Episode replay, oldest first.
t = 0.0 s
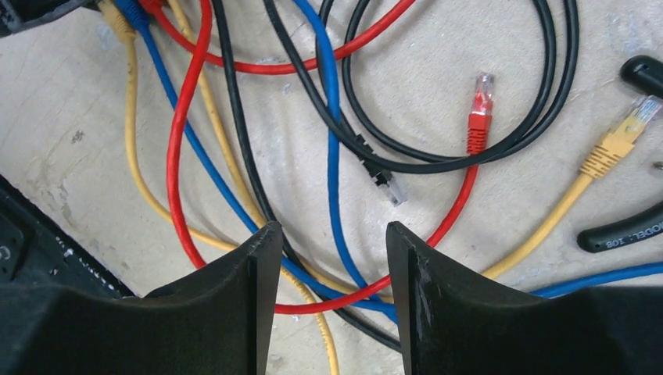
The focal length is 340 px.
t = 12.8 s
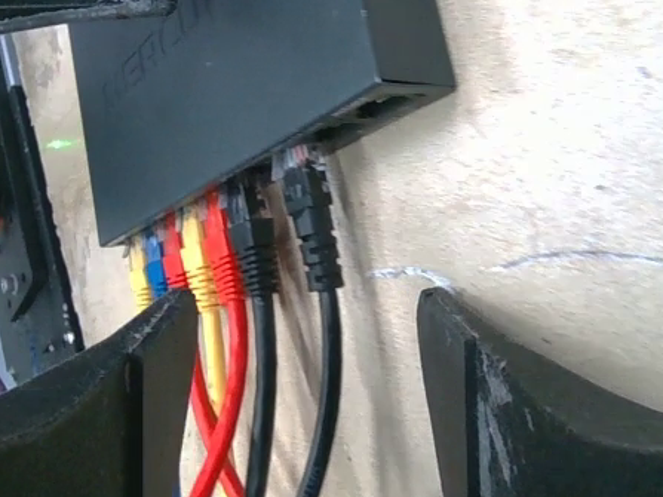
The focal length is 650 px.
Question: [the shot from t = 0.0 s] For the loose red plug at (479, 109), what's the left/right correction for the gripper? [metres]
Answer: Maybe 0.077m to the right.

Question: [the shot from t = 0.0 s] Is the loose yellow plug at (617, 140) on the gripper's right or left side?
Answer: Hmm, right.

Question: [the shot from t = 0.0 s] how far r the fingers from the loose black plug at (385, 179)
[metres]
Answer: Around 0.067m, I'd say.

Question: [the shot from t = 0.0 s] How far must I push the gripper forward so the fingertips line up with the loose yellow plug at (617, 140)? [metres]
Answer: 0.049m ahead.

